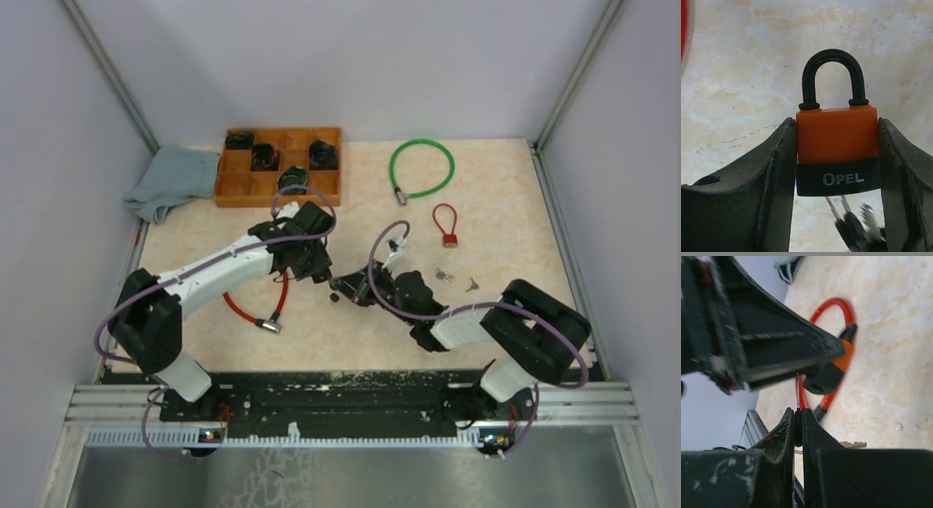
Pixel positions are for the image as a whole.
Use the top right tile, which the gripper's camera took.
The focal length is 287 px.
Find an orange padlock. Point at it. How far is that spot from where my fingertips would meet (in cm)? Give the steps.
Where the fingertips would meet: pixel (839, 125), depth ~ 14.9 cm
Orange padlock: pixel (837, 140), depth ~ 14.0 cm
Forward = object depth - fingertip depth = 14.0 - 14.9 = -0.9 cm
Right of the fingertips ~ -0.1 cm
Down from the fingertips ~ 0.6 cm
Distance = sqrt(forward**2 + right**2 + down**2) = sqrt((-0.9)**2 + (-0.1)**2 + 0.6**2) = 1.1 cm
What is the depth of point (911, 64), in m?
0.25
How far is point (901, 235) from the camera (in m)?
0.09
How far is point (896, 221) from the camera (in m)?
0.10
